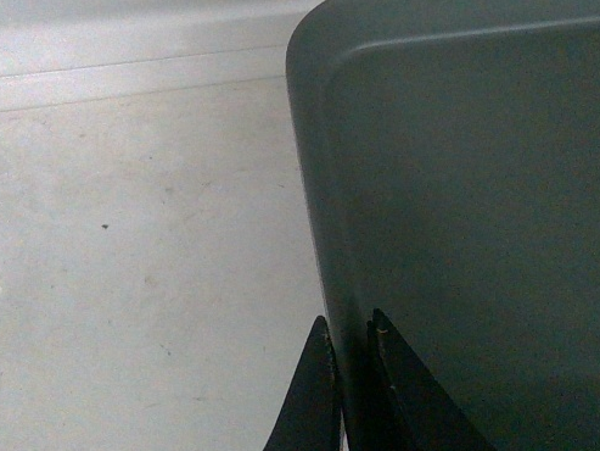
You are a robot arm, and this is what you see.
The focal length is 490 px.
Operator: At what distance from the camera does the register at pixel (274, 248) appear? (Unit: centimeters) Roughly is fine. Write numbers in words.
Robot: Register not visible
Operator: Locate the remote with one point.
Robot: Not in frame
